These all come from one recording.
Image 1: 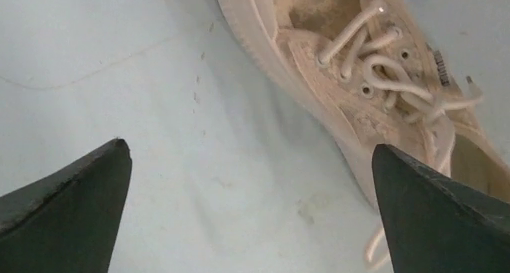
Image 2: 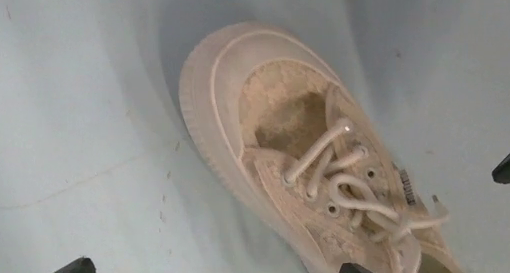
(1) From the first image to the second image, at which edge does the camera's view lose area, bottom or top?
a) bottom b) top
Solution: a
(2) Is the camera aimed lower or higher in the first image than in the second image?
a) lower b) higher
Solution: a
